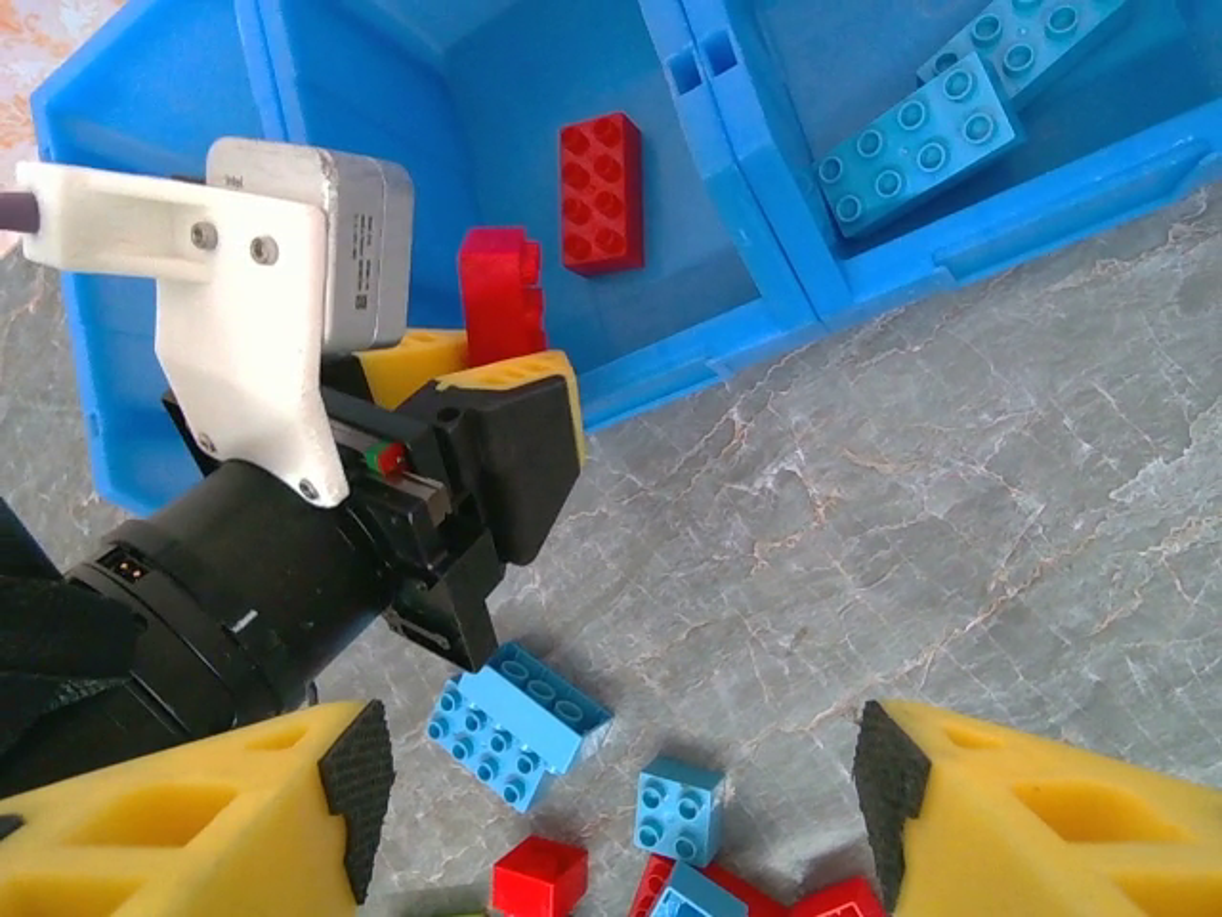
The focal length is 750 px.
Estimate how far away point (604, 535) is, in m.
0.343
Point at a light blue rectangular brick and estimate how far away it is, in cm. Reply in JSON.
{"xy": [516, 688], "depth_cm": 32.4}
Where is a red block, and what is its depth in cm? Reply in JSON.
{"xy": [600, 151], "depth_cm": 32.6}
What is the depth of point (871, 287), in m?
0.241
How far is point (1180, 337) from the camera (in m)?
0.251
